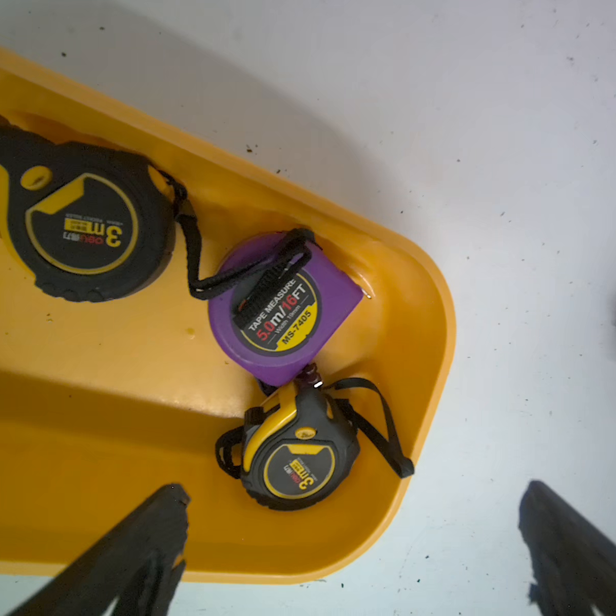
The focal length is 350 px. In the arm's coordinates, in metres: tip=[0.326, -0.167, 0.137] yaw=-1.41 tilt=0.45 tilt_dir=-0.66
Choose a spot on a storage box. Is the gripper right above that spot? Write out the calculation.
Storage box: at (26, 400)
Where the gripper would land: (296, 374)
Gap right in the image ≈ -0.131 m
Gap up in the image ≈ -0.007 m
Image right, in the arm's axes = (cos(yaw), sin(yaw)) = (cos(-1.41), sin(-1.41)) = (0.160, -0.987)
Image up, in the arm's axes = (-sin(yaw), cos(yaw)) = (0.987, 0.160)
Move = gap right · image right + gap up · image up = -0.131 · (0.160, -0.987) + (-0.007) · (0.987, 0.160) = (-0.028, 0.128) m
Target = tip + move = (0.326, -0.167) + (-0.028, 0.128) = (0.298, -0.039) m
Length of the move = √((-0.028)² + 0.128²) = 0.131 m
Lined up (within 0.02 m)? 0.131 ≥ 0.02, so no
